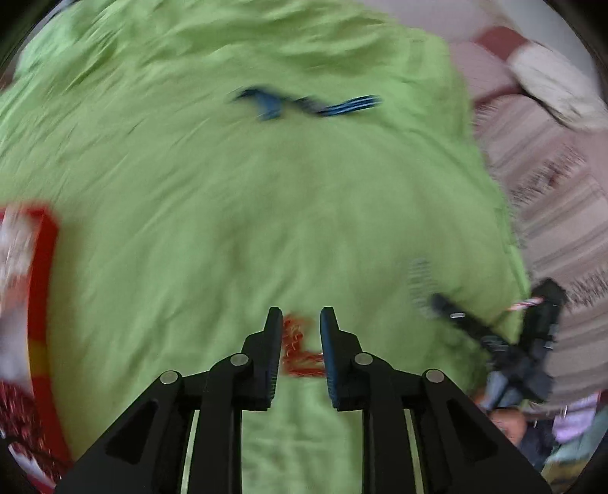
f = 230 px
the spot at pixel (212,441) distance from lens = 41 millimetres.
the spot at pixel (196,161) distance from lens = 192 millimetres.
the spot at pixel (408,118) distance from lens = 323 millimetres.
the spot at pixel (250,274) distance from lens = 175 millimetres.
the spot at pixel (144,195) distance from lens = 162 millimetres.
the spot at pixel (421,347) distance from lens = 202 millimetres.
